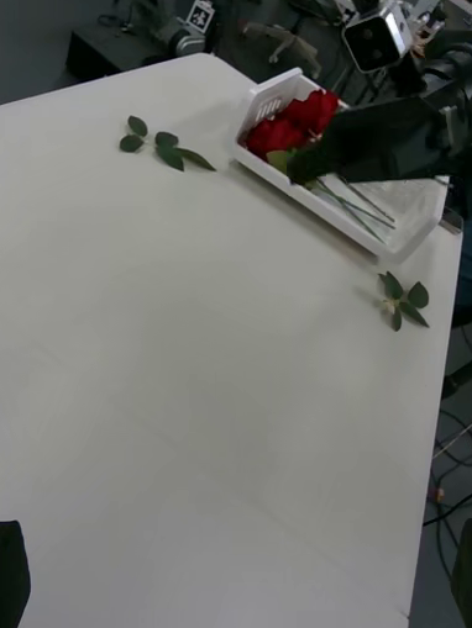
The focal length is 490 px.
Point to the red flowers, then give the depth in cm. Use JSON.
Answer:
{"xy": [290, 125], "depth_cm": 85.3}

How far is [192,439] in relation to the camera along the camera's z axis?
463mm

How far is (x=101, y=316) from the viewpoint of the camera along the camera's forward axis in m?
0.510

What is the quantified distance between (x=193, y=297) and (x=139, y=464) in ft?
0.718

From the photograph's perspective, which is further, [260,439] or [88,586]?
[260,439]

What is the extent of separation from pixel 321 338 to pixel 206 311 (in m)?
0.161

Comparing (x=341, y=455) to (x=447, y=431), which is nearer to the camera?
(x=341, y=455)

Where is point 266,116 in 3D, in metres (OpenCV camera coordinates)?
(0.055, -0.359, 0.863)

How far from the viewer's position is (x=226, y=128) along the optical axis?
89.5 cm

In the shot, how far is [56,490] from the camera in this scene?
1.267ft

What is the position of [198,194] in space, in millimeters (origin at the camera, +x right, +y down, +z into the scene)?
(-56, -180, 721)

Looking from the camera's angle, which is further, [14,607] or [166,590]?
[166,590]

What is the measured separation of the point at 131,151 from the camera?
72.0 cm

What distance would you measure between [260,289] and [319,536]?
30.9cm

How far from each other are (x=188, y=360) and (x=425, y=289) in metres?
0.479

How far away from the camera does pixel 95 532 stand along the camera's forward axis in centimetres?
37.9

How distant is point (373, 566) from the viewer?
45.9 centimetres

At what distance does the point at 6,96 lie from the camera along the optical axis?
1981 mm
